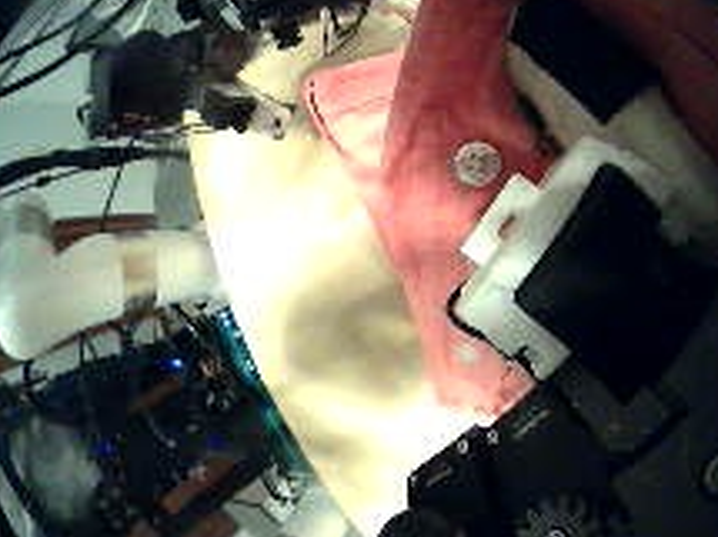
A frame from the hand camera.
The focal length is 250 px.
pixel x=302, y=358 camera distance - 26.5 centimetres
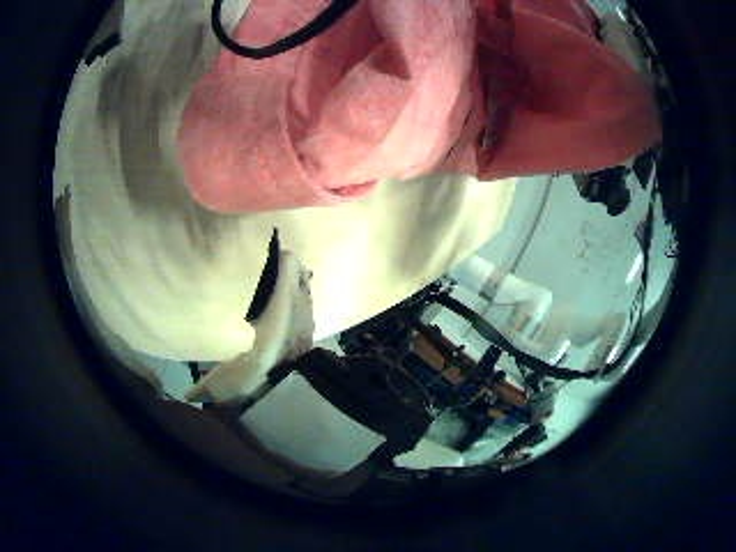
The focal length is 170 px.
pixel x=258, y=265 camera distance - 10.2 centimetres
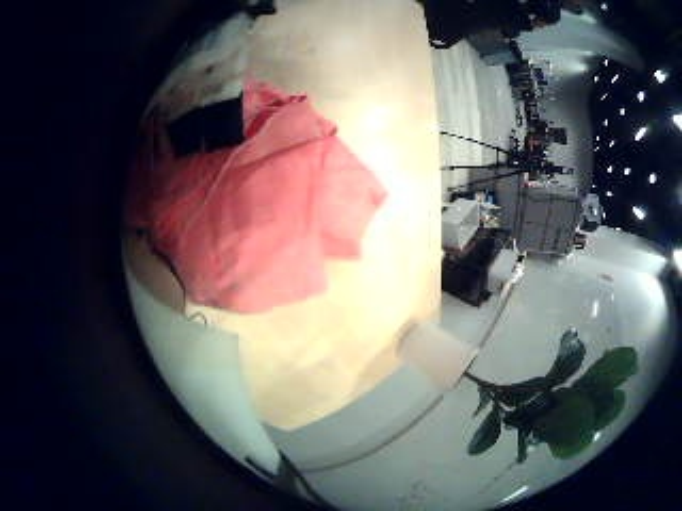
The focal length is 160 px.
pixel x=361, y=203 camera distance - 25.4 centimetres
